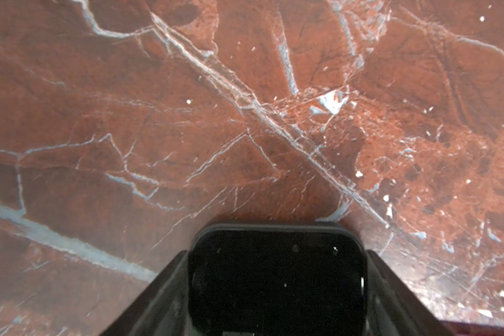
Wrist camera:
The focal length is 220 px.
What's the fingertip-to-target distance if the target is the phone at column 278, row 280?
1.0 centimetres
